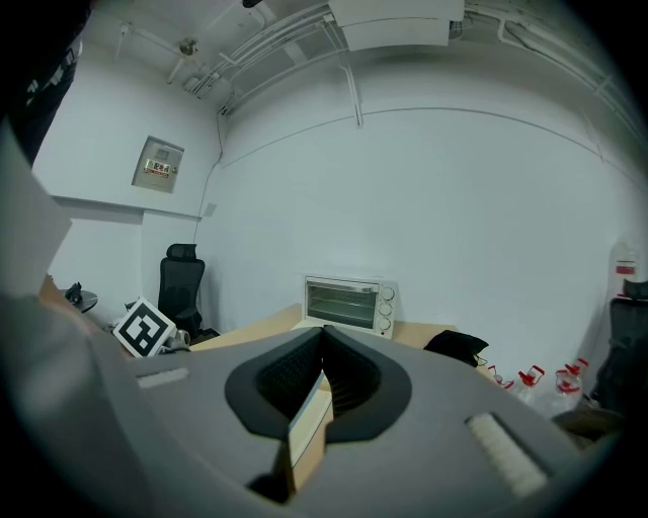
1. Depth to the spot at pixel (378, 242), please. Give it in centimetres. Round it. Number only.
83
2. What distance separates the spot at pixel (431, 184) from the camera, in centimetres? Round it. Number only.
71
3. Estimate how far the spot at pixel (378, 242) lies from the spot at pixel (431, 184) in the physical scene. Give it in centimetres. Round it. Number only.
45
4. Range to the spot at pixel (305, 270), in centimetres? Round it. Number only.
101
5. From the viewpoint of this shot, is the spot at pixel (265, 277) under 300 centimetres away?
yes
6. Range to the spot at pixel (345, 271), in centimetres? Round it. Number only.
90
